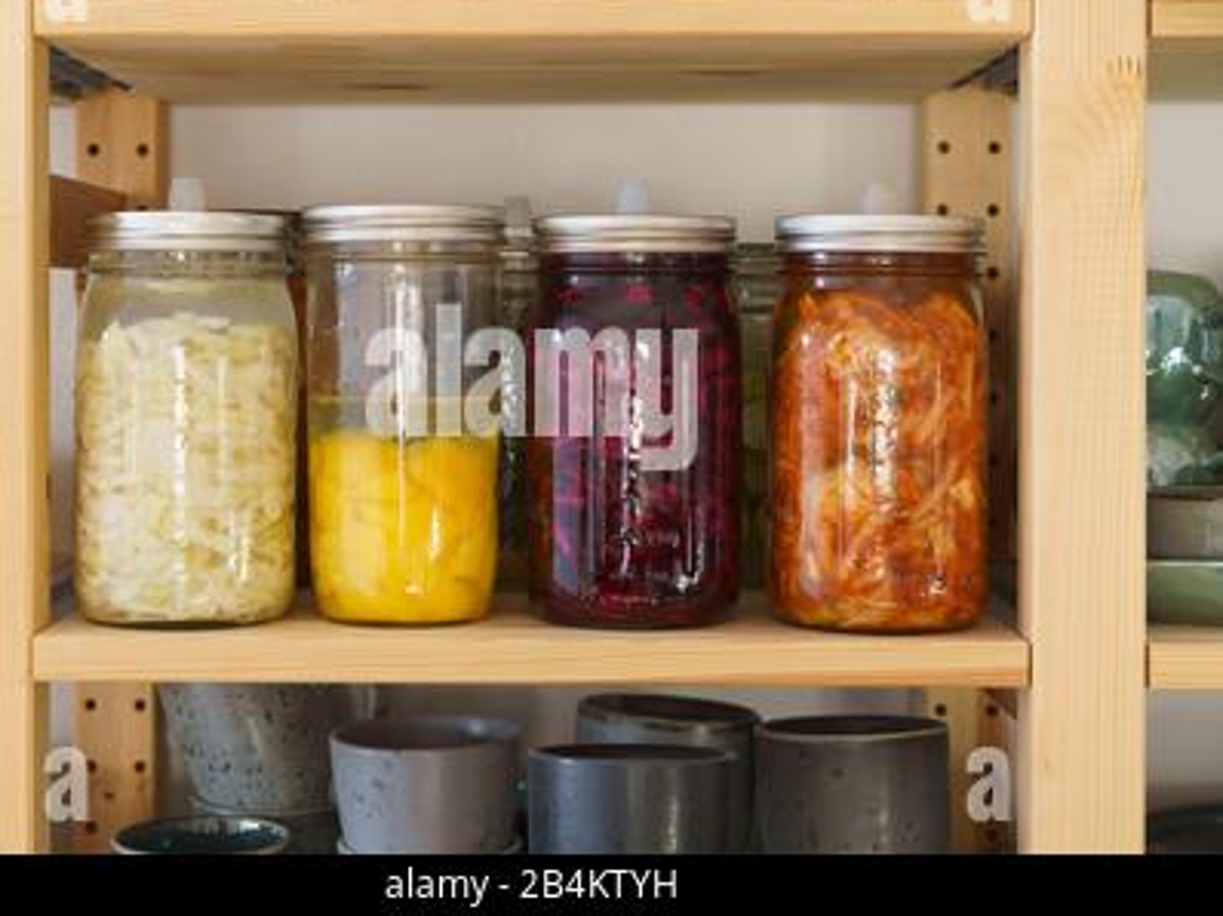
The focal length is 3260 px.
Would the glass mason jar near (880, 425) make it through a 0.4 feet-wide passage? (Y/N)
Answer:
Y
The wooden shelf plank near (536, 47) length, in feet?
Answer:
approx. 1.4 feet
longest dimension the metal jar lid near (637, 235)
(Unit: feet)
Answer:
approx. 0.3 feet
